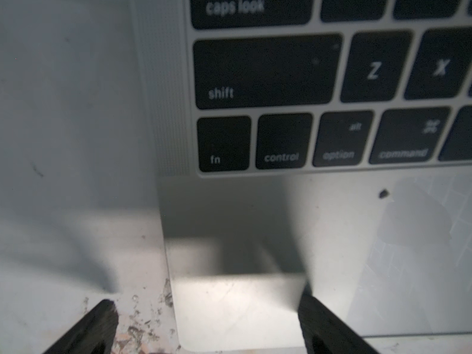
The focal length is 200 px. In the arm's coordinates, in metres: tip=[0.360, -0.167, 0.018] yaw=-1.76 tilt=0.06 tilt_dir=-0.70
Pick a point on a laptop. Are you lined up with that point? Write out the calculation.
Laptop: at (323, 106)
Where the gripper would land: (208, 298)
Offset right in the image ≈ 0.036 m
Offset up in the image ≈ 0.080 m
Image right, in the arm's axes = (cos(yaw), sin(yaw)) = (cos(-1.76), sin(-1.76)) = (-0.188, -0.982)
Image up, in the arm's axes = (-sin(yaw), cos(yaw)) = (0.982, -0.188)
Move = offset right × image right + offset up × image up = 0.036 × (-0.188, -0.982) + 0.080 × (0.982, -0.188) = (0.072, -0.050) m
Target = tip + move = (0.360, -0.167) + (0.072, -0.050) = (0.432, -0.217) m
Distance to move = √(0.072² + (-0.050)²) = 0.088 m
Lined up (within 0.02 m)? 0.088 ≥ 0.02, so no
